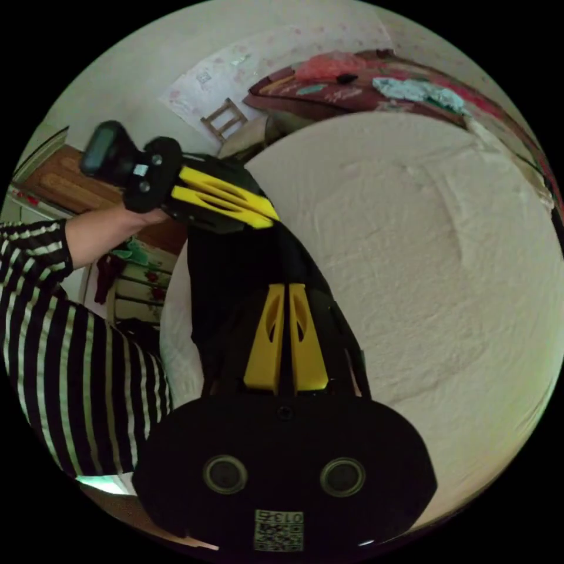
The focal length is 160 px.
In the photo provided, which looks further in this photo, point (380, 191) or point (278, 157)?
point (278, 157)

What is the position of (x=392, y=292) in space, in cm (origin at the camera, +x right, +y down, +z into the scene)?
(14.4, 0.8, 19.2)

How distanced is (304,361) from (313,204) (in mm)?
278

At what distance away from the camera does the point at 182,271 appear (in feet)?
1.375

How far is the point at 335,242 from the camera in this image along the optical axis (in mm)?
241

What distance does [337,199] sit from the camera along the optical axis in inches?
9.98

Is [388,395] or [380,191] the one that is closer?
[388,395]

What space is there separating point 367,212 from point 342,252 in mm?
80

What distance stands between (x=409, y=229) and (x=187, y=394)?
0.573 m

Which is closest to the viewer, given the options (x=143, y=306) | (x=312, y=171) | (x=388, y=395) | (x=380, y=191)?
(x=388, y=395)

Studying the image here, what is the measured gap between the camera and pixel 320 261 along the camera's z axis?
245 mm

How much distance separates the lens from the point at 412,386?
0.151 m

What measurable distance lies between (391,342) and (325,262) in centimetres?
14.5

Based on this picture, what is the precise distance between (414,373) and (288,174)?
429mm

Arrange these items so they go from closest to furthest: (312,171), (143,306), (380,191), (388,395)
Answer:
1. (388,395)
2. (380,191)
3. (312,171)
4. (143,306)

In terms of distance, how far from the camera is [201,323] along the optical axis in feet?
0.998

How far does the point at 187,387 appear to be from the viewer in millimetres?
323

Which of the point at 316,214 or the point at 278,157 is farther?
the point at 278,157

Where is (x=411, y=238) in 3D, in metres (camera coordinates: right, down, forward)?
(0.184, -0.069, 0.189)

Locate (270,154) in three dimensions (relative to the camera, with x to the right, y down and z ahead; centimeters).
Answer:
(-3.7, -36.9, 37.0)

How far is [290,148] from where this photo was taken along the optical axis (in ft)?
1.120

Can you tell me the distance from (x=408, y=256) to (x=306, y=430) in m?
0.240

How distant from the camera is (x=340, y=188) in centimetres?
25.5
